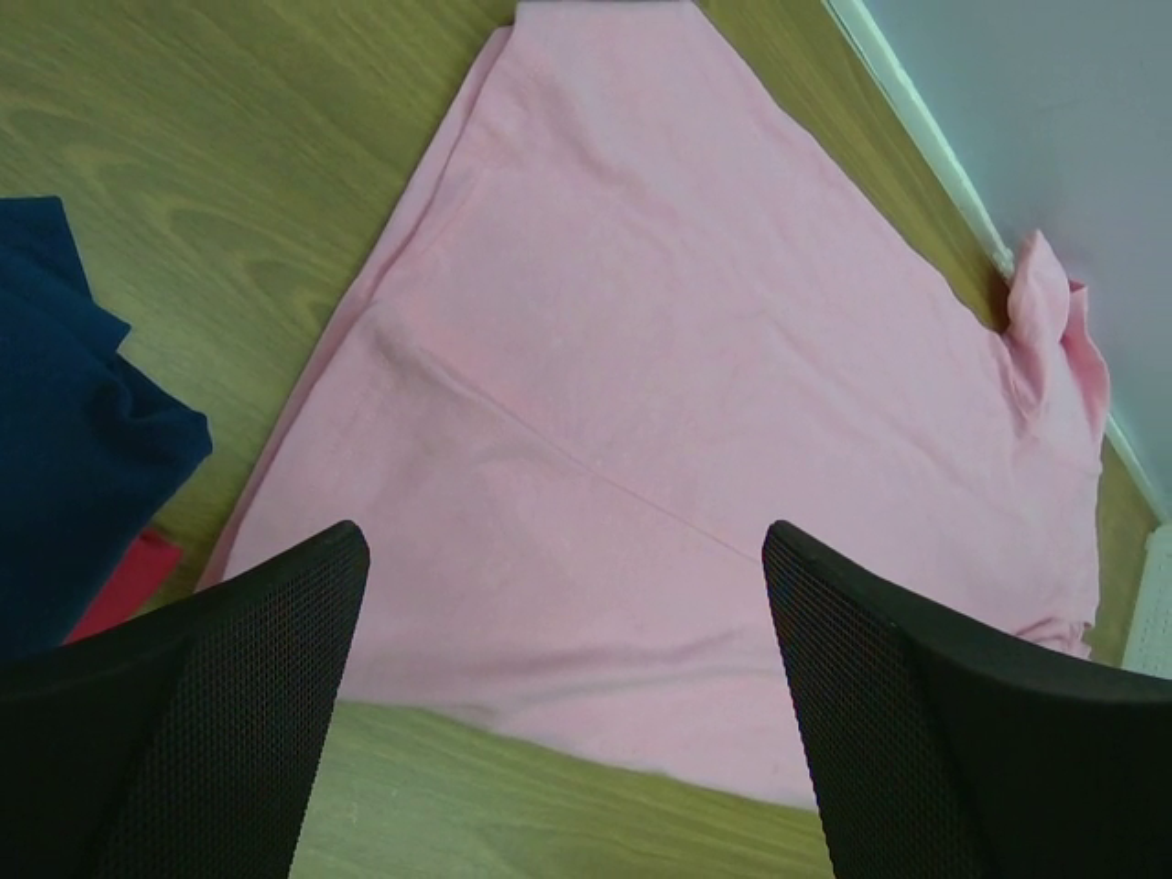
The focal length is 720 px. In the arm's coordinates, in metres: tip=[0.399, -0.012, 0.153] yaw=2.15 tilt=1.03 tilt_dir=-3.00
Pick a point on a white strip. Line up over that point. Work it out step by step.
White strip: at (865, 41)
Going straight down, the gripper lands at: (360, 503)
Offset right in the image ~ 0.294 m
Offset up in the image ~ 0.262 m
Image right, in the arm's axes = (cos(yaw), sin(yaw)) = (cos(2.15), sin(2.15)) = (-0.547, 0.837)
Image up, in the arm's axes = (-sin(yaw), cos(yaw)) = (-0.837, -0.547)
Move = offset right * image right + offset up * image up = 0.294 * (-0.547, 0.837) + 0.262 * (-0.837, -0.547) = (-0.380, 0.103) m
Target = tip + move = (0.399, -0.012) + (-0.380, 0.103) = (0.019, 0.091) m
Length of the move = sqrt((-0.380)**2 + 0.103**2) = 0.394 m
Lined up already (within 0.02 m)? 0.394 >= 0.02, so no
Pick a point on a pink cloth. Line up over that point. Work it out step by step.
Pink cloth: at (632, 337)
Going straight down, the gripper lands at: (360, 503)
Offset right in the image ~ 0.123 m
Offset up in the image ~ 0.070 m
Image right, in the arm's axes = (cos(yaw), sin(yaw)) = (cos(2.15), sin(2.15)) = (-0.547, 0.837)
Image up, in the arm's axes = (-sin(yaw), cos(yaw)) = (-0.837, -0.547)
Move = offset right * image right + offset up * image up = 0.123 * (-0.547, 0.837) + 0.070 * (-0.837, -0.547) = (-0.126, 0.065) m
Target = tip + move = (0.399, -0.012) + (-0.126, 0.065) = (0.273, 0.053) m
Length of the move = sqrt((-0.126)**2 + 0.065**2) = 0.142 m
Lined up already (within 0.02 m)? 0.142 >= 0.02, so no
